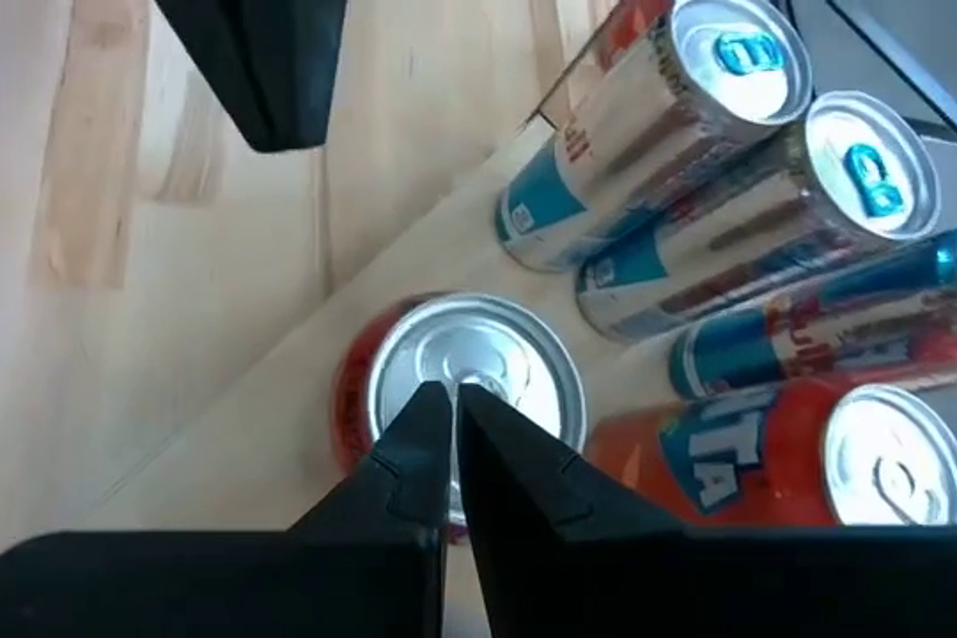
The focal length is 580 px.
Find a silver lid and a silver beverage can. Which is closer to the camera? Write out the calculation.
Silver lid: at (470, 339), depth: about 13.3 cm
Silver beverage can: at (706, 87), depth: about 16.9 cm
Compare the depths: 13.3 < 16.9
Closer to the camera: silver lid
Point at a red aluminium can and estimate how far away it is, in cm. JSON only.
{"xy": [812, 452], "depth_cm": 16.2}
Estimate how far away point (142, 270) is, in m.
0.29
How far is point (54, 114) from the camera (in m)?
0.30
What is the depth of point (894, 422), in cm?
16.9
